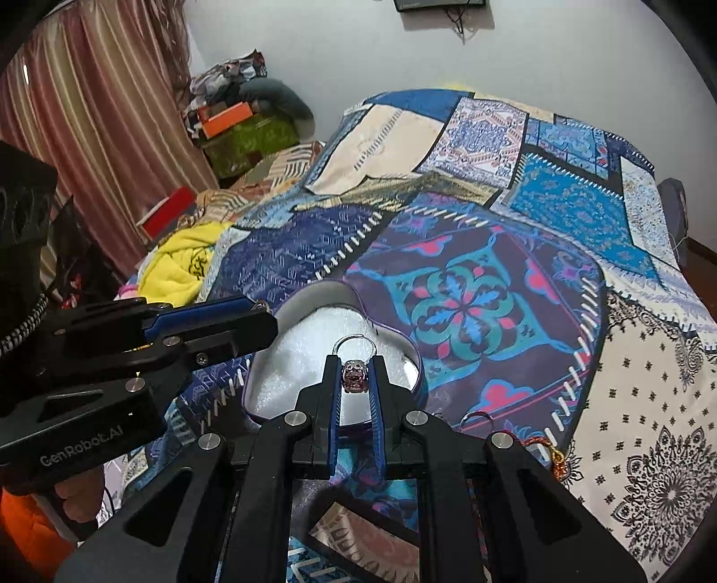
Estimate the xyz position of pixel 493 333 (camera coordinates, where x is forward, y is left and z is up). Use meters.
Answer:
(0.156, -0.090, -0.023)

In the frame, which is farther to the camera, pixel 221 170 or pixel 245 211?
pixel 221 170

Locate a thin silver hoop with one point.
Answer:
(477, 419)

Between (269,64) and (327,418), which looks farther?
(269,64)

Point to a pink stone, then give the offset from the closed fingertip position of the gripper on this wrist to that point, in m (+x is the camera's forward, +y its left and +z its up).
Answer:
(356, 376), offset (-0.010, -0.002, 0.001)

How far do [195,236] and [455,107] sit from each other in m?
0.624

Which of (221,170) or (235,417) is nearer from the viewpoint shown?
(235,417)

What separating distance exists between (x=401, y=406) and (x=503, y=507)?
0.049m

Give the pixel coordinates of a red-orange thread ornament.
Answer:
[553, 457]

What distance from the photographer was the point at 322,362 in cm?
16.1

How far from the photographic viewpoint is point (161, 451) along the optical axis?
0.504ft

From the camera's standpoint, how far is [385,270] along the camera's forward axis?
0.208 metres

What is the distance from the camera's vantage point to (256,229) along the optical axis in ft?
1.208

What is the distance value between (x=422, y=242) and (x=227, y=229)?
325 mm

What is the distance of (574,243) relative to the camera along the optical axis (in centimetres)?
20.8

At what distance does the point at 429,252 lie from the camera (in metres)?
0.209

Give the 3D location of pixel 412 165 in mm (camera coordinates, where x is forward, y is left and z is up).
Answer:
(452, -113, 238)

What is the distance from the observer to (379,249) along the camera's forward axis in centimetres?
22.5

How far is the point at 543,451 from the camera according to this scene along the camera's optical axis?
4.54 inches

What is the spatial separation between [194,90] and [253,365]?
6.199ft
